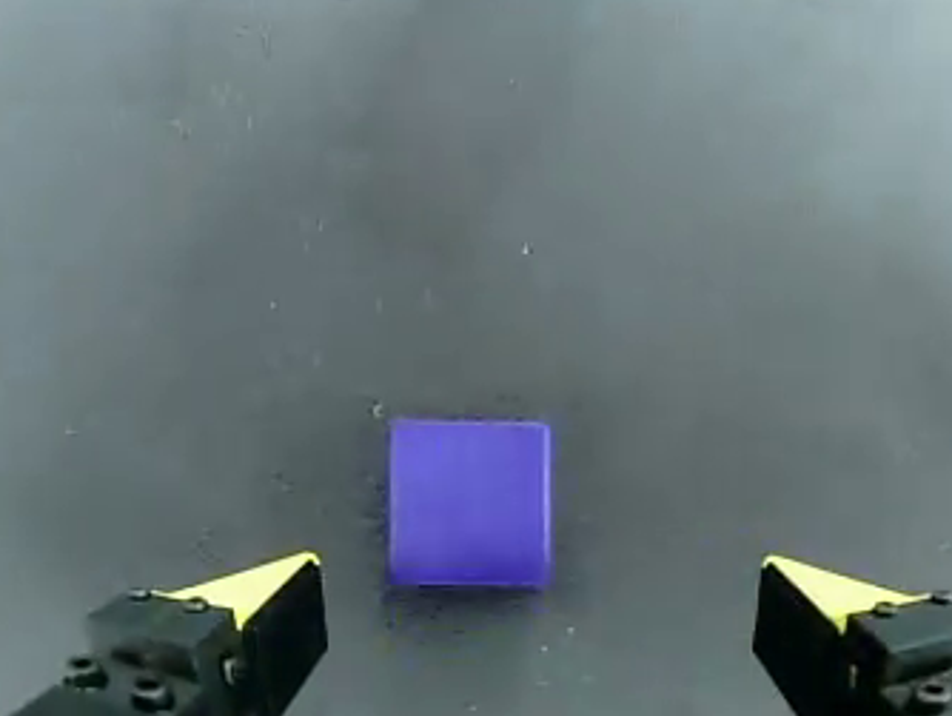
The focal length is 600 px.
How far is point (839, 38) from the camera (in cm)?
18.5
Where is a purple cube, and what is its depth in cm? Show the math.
Pixel: (468, 477)
Edges: (470, 423), (470, 586)
Size in the image = 586 - 423 = 163 px
True size ≈ 3.0 cm
Distance from the camera = focal length * true size / size in the image = 600 * 3.0 / 163 = 11.0 cm
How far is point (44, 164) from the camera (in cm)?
14.1
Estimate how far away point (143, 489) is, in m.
0.125
